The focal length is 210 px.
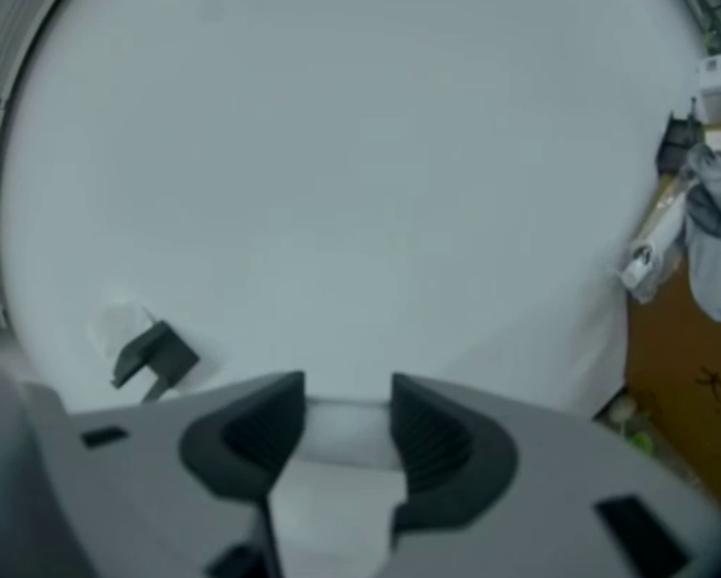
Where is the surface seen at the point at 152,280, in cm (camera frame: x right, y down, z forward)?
(-33.6, -0.7, 25.6)

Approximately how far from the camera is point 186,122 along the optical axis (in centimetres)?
17.8

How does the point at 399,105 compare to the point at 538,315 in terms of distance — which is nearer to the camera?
the point at 399,105

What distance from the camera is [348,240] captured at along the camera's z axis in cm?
24.4

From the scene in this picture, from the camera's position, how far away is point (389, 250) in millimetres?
250

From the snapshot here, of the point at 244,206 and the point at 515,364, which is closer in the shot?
the point at 244,206

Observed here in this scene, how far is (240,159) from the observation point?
0.669 feet

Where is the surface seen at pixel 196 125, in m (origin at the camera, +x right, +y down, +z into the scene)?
(-0.209, -0.208, 0.181)

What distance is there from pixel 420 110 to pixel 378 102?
49 millimetres

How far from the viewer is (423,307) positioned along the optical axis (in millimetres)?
279

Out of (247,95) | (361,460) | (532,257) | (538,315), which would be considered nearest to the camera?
(247,95)

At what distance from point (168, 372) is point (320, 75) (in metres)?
0.560

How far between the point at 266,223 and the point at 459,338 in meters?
0.307

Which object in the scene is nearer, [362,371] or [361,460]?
[362,371]

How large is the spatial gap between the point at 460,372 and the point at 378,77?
42.6cm

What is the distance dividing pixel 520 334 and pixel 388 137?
0.347m

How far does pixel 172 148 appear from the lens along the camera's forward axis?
0.188 metres

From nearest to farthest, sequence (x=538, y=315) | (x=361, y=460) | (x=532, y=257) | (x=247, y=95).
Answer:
(x=247, y=95), (x=532, y=257), (x=538, y=315), (x=361, y=460)

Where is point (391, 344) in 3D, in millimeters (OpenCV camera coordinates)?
(43, 78, 298)

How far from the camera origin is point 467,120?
195 mm

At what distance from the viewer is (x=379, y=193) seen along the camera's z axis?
226 millimetres

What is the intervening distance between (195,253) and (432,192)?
1.051 ft

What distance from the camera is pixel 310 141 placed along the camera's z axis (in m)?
0.201
